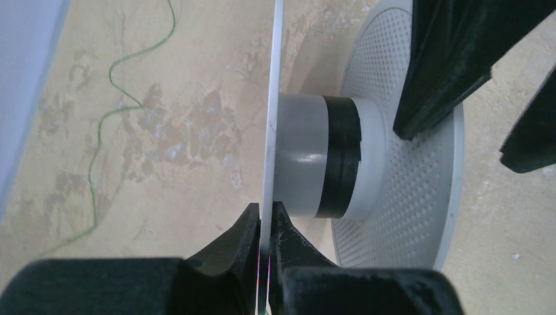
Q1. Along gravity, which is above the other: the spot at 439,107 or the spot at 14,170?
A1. spot at 439,107

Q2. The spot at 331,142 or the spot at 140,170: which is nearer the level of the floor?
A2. spot at 140,170

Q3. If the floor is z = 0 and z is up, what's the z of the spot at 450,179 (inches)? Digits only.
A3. 7.4

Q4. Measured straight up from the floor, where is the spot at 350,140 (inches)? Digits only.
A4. 5.5

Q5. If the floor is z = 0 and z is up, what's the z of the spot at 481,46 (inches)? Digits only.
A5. 8.5

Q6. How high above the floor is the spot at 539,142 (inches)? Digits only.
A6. 6.8

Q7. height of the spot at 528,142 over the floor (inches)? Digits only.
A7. 6.7

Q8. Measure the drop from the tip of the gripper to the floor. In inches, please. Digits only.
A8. 6.1

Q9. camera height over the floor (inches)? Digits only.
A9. 11.6

